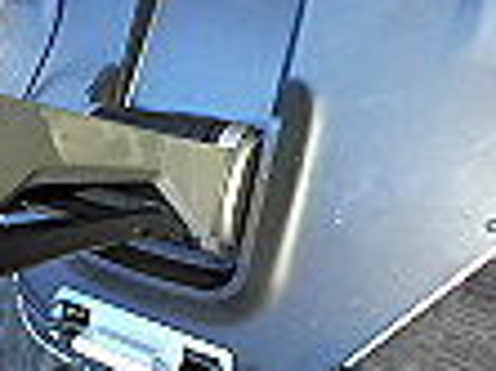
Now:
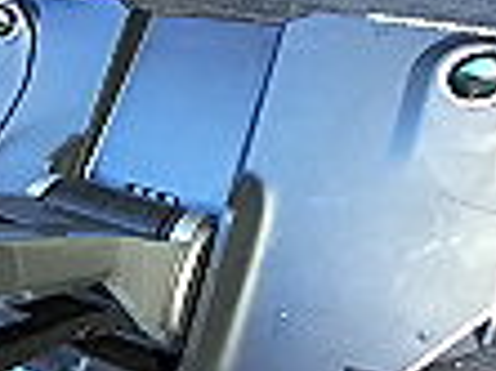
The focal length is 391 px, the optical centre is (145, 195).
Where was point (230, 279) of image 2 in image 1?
[279, 190]
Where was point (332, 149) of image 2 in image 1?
[383, 45]
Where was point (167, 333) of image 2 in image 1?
[220, 242]
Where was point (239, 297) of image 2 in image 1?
[290, 207]
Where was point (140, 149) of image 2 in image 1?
[178, 76]
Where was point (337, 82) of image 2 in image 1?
out of view
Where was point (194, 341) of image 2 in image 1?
[247, 252]
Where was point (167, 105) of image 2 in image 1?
[202, 27]
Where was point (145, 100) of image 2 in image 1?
[178, 25]
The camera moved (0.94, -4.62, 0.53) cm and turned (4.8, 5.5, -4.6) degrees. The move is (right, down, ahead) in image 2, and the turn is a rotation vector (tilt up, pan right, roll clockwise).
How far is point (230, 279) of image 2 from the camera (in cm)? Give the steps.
Same point in image 1: (279, 190)
Lens distortion: small
Without the rotation = (279, 190) rotated by (-4.8, -5.5, 4.6) degrees = (237, 232)
Disparity in y = 232 - 279 = -47 px
Pixels from centre = 232 - 195 = 37 px
Depth = (focal length * move down - pixels from centre * move ahead) / disparity = (391 * (-4.62) - 37 * 0.53) / (-47) = (-1806.42 - 19.61) / (-47) = -1826.03 / (-47) = 38.9 cm
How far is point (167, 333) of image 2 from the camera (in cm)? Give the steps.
Same point in image 1: (220, 242)
Lens distortion: small
Without the rotation = (220, 242) rotated by (-4.8, -5.5, 4.6) degrees = (177, 279)
Disparity in y = 279 - 333 = -54 px
Pixels from centre = 279 - 195 = 84 px
Depth = (focal length * move down - pixels from centre * move ahead) / disparity = (391 * (-4.62) - 84 * 0.53) / (-54) = (-1806.42 - 44.52) / (-54) = -1850.94 / (-54) = 34.3 cm
